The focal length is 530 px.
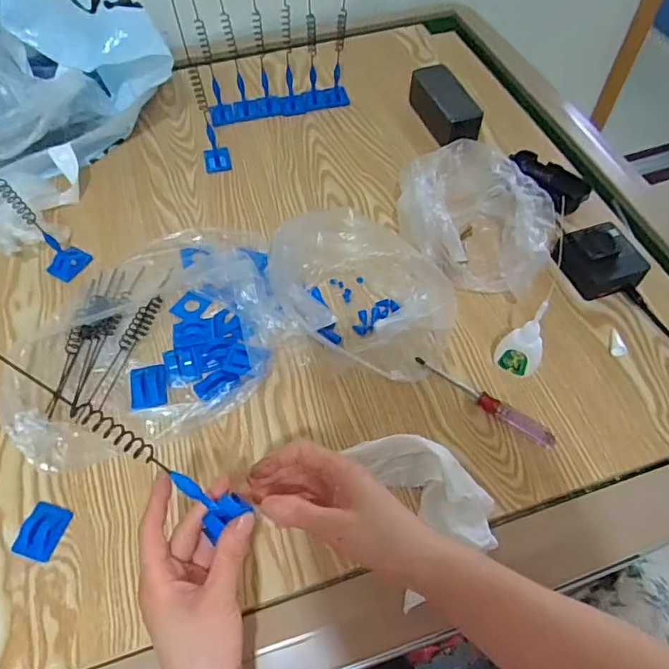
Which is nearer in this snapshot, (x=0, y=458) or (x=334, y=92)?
(x=0, y=458)

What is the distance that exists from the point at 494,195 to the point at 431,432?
318mm

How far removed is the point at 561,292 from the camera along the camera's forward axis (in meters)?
0.588

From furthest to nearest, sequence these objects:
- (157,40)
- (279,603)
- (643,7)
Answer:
(643,7) > (157,40) > (279,603)

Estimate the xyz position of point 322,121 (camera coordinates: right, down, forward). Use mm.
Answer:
(-18, -314, 782)

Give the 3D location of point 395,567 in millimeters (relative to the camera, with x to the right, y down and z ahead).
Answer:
(40, 154, 351)

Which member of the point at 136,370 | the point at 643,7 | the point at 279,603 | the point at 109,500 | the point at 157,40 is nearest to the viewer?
the point at 279,603

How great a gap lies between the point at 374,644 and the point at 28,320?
19.00 inches

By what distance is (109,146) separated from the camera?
29.61 inches

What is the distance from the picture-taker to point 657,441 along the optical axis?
502 millimetres

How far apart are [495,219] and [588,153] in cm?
22.5

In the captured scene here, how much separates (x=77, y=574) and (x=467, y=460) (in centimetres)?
35.3

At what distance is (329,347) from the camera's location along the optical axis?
20.95 inches

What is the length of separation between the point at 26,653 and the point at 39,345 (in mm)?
289

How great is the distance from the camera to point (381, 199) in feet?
2.226

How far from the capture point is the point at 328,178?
71.1 cm

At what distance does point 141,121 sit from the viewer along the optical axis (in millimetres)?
785

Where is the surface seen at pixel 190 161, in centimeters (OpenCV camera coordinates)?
(-20.0, -23.9, 73.5)

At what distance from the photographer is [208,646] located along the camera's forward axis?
31.9cm

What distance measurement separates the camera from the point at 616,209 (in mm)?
688

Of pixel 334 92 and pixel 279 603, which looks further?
pixel 334 92

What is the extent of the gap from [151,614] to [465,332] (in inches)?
15.41

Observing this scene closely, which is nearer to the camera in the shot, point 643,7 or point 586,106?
point 643,7
